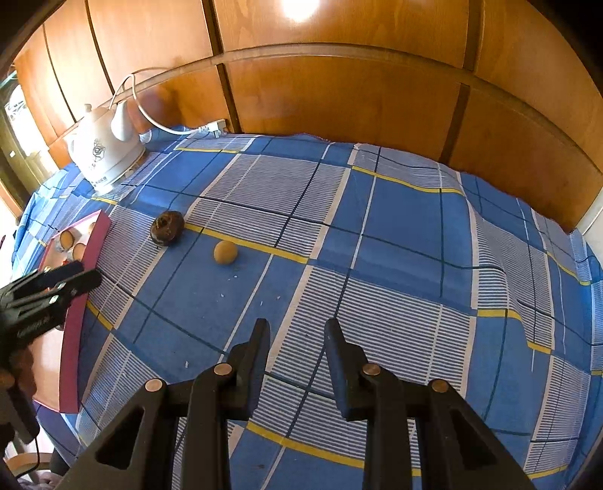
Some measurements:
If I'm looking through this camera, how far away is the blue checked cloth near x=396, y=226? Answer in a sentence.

The depth is 23.5 cm.

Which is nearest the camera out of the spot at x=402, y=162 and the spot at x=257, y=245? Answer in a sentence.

The spot at x=257, y=245 is the nearer one.

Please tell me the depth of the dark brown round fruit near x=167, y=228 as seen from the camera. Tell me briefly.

Approximately 23.5 cm.

